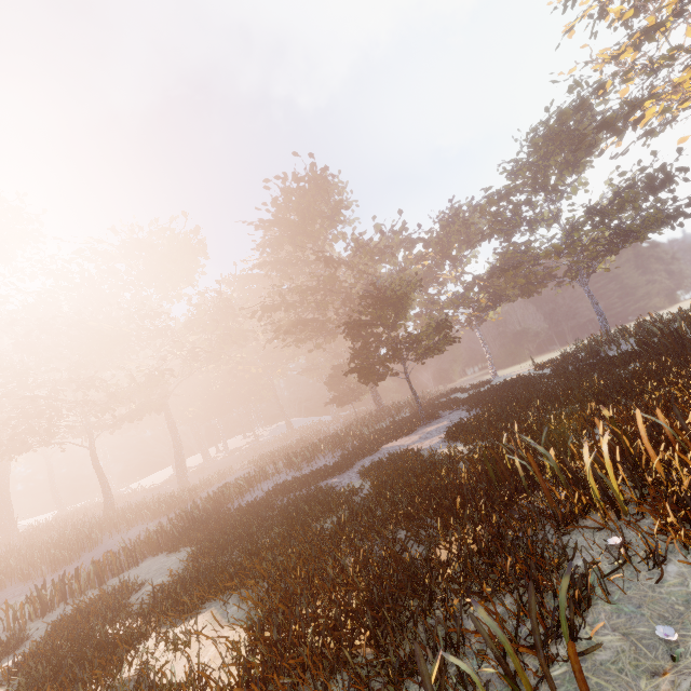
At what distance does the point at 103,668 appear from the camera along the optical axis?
647cm

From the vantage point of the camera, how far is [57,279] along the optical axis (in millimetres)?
39562

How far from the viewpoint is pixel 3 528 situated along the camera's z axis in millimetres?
38094

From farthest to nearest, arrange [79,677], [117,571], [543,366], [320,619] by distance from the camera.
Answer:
[543,366] > [117,571] > [79,677] > [320,619]

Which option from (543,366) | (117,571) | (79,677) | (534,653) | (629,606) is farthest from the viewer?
(543,366)

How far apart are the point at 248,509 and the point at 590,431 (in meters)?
13.8

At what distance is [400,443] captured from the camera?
57.9 feet

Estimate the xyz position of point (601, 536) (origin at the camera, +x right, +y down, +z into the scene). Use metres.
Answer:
(3.44, 2.56, 4.64)

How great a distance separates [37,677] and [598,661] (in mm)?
9520

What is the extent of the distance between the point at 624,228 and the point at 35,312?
186 feet

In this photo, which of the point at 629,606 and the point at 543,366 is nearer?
the point at 629,606

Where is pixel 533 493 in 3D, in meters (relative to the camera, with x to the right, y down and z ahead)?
(3.40, 2.68, 6.23)

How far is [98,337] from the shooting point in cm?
3503

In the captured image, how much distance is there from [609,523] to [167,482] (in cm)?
6160

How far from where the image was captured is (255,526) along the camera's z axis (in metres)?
11.6

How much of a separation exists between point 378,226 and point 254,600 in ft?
113

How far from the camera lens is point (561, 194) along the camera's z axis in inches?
1136

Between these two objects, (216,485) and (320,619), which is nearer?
(320,619)

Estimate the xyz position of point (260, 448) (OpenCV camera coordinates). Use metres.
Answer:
(-14.60, 17.76, 59.50)

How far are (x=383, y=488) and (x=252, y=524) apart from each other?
15.8ft

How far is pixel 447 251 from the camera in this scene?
39.3 m

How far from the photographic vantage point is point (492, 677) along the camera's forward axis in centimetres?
330

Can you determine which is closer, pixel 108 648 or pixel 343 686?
pixel 343 686
